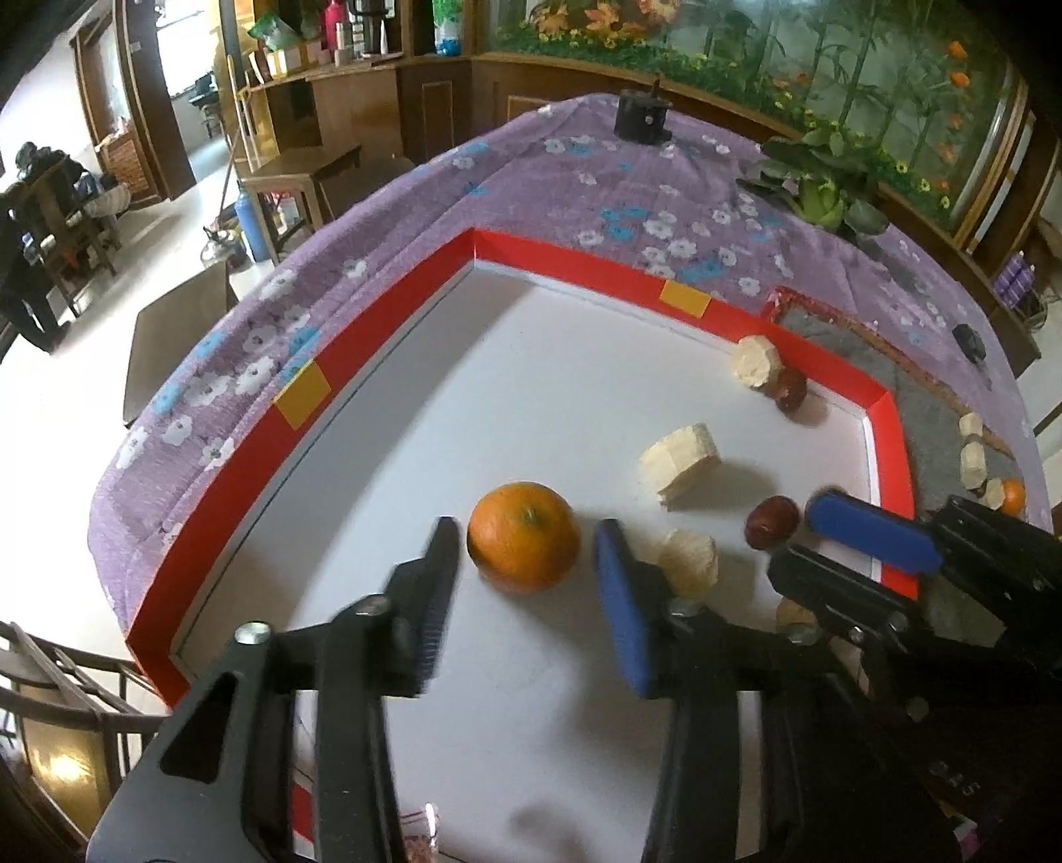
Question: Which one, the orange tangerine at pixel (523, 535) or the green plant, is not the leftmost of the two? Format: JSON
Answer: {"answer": "the green plant"}

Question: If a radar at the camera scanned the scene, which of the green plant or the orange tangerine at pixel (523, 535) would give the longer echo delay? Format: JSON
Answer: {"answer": "the green plant"}

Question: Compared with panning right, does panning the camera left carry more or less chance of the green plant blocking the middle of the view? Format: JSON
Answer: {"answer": "less"}

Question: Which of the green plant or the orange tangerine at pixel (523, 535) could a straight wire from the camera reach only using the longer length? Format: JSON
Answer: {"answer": "the green plant"}

